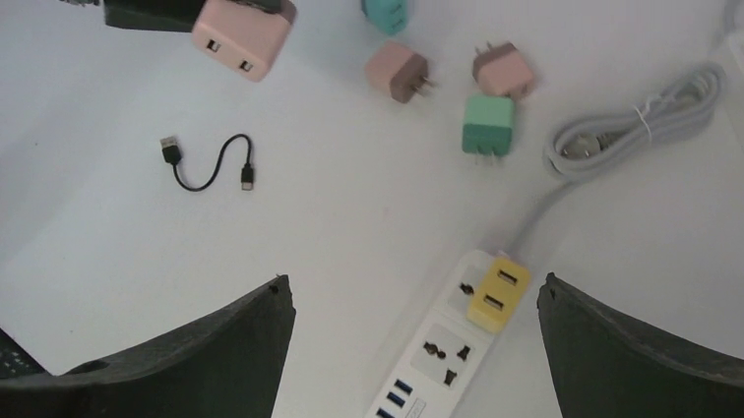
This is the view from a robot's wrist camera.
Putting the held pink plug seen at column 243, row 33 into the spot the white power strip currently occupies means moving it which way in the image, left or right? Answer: Right
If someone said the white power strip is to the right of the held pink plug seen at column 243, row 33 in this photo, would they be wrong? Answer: No
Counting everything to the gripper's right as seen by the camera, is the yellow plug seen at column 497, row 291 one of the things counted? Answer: Yes
